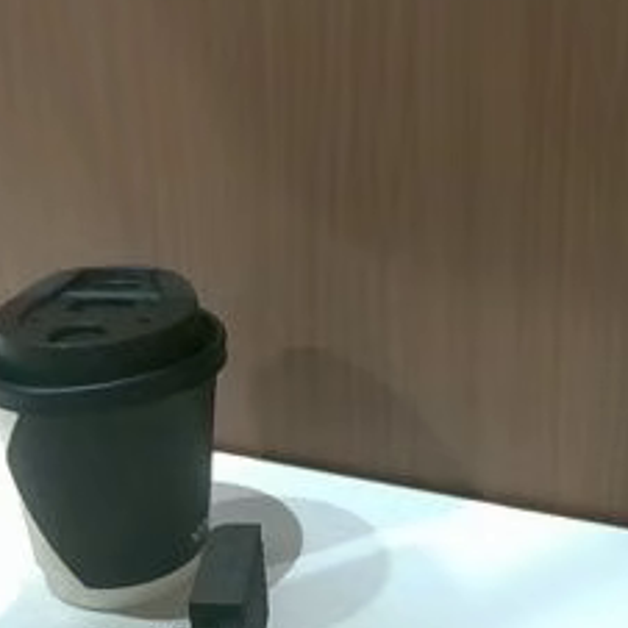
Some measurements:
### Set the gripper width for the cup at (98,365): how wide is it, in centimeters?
I'd say 7.3 centimeters.

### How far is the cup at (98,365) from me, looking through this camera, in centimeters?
I'd say 35.5 centimeters.

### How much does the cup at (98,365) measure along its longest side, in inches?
Somewhere around 4.8 inches.

